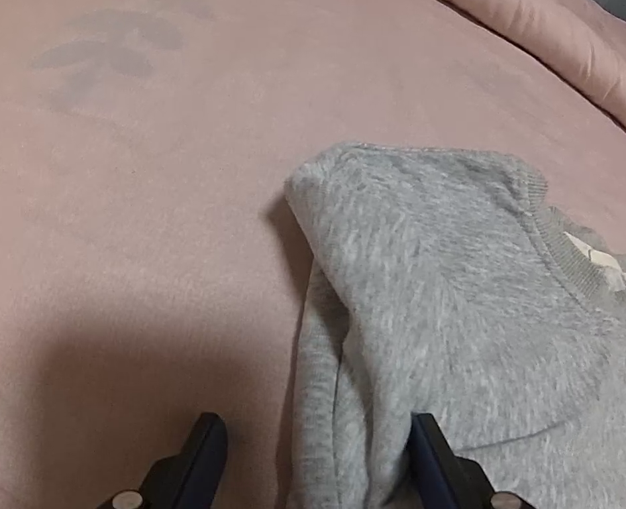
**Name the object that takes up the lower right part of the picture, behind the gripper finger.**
It is a grey sweatshirt with a ribbed collar.

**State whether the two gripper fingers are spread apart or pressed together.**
The two gripper fingers are spread apart.

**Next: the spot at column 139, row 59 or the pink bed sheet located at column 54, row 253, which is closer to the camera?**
the pink bed sheet located at column 54, row 253

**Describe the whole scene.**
A grey garment lies on a pink fabric surface that has a faint grey leaf print in the upper left. Two dark gripper fingers reach in from the bottom edge, and a soft shadow falls on the fabric at the lower left.

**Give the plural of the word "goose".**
Geese

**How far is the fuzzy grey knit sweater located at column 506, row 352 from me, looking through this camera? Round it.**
It's about 15 cm away.

